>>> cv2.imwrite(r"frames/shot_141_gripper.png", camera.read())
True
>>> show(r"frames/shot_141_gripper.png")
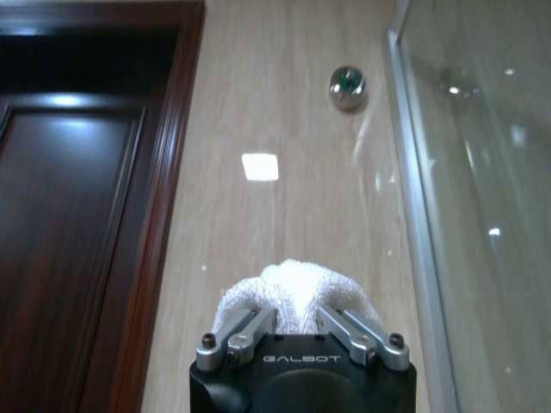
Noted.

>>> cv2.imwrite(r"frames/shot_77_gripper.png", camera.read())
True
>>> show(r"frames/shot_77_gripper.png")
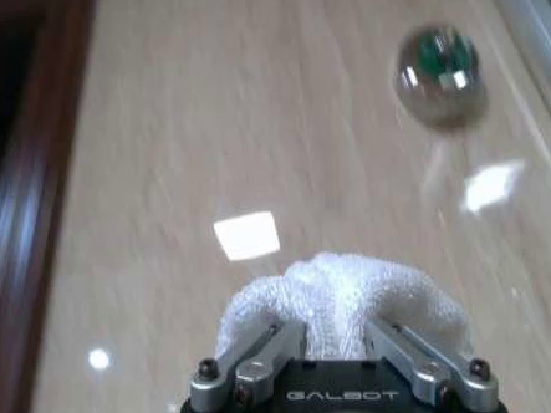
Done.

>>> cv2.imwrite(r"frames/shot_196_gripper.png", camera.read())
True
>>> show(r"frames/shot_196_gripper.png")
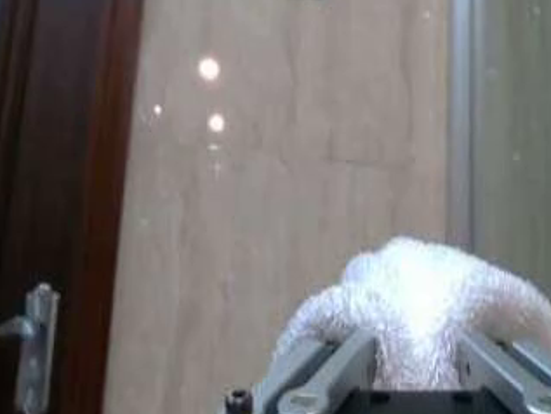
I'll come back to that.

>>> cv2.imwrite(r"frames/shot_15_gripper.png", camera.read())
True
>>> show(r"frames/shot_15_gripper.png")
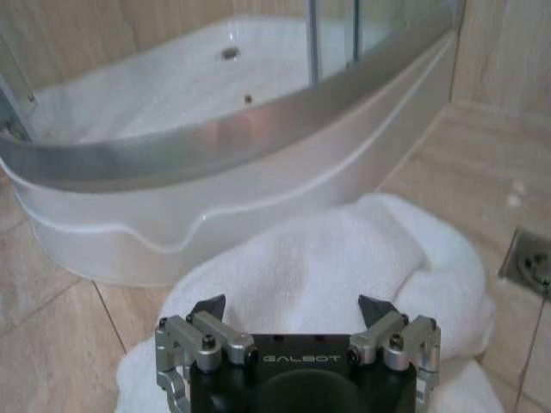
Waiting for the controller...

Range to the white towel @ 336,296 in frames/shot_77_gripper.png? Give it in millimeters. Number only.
172
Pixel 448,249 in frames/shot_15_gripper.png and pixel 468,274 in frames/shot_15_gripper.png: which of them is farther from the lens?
pixel 448,249 in frames/shot_15_gripper.png
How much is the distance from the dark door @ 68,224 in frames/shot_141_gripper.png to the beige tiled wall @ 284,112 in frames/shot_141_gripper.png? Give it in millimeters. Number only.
599
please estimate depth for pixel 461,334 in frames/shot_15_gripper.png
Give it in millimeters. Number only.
231
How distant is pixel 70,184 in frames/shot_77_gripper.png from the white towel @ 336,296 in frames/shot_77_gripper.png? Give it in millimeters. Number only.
346
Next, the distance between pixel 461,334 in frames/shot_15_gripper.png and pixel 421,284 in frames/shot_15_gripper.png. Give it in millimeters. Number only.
41
